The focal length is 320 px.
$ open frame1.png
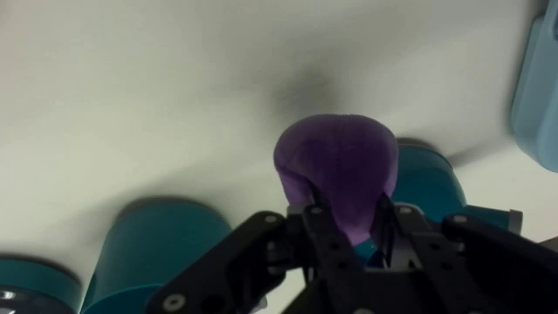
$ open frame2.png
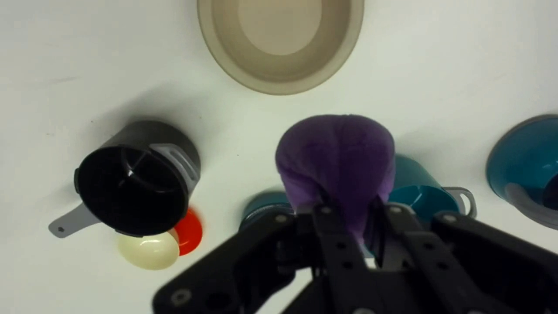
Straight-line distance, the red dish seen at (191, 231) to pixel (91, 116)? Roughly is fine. Roughly 0.19 metres
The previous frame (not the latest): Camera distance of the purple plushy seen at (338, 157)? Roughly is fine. Roughly 0.15 metres
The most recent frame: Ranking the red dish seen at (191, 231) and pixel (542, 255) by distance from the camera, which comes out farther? The red dish seen at (191, 231)
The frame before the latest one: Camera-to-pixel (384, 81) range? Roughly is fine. Roughly 0.22 metres
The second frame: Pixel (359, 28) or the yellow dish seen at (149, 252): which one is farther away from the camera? The yellow dish seen at (149, 252)
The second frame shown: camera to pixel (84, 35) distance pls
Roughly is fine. Roughly 0.34 metres
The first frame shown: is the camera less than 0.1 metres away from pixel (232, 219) No
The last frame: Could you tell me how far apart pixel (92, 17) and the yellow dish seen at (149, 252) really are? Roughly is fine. Roughly 0.29 metres
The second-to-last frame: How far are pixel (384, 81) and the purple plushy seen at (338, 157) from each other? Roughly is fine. Roughly 0.10 metres
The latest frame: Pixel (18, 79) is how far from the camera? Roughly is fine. Roughly 0.36 metres
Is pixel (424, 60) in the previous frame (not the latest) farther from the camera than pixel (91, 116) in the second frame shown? No
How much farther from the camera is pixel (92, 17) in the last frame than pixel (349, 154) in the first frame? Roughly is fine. 0.18 metres
